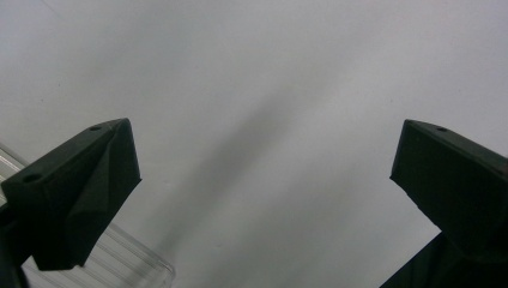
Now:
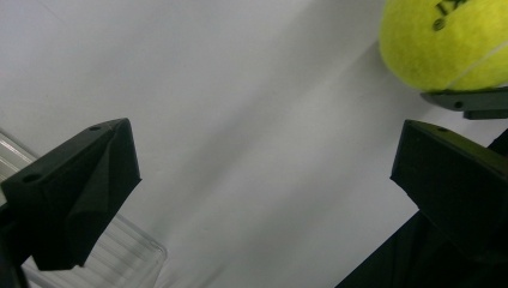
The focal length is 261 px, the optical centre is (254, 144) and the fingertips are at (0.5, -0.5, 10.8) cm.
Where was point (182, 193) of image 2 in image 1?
[191, 207]
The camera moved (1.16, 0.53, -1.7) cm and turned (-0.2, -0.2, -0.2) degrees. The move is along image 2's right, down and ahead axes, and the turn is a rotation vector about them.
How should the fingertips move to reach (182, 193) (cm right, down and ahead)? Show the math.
Match in image 1: (191, 207)
Lens distortion: small
Corrected for the turn = (191, 207) rotated by (0.2, 0.2, 0.2) degrees = (192, 206)
Parallax in y = 206 − 193 = 13 px
Pixels from centre = 206 − 144 = 62 px
Depth = (focal length × move down − pixels from centre × move ahead) ÷ parallax = (261 × 0.53 − 62 × (-1.7)) ÷ 13 = (138.33 − (-105.4)) ÷ 13 = 243.73 ÷ 13 = 18.7 cm
Right of the camera = (x − centre x) × depth ÷ focal length = (182 − 254) × 18.7 ÷ 261 = -5.2 cm
Down from the camera = (y − centre y) × depth ÷ focal length = (193 − 144) × 18.7 ÷ 261 = 3.5 cm
Offset = (right, down, depth) − fingertips = (-5.2, 3.5, 18.7) − (0.5, -0.5, 10.8) = (-5.7, 4.0, 7.9) cm
Between the fingers? no
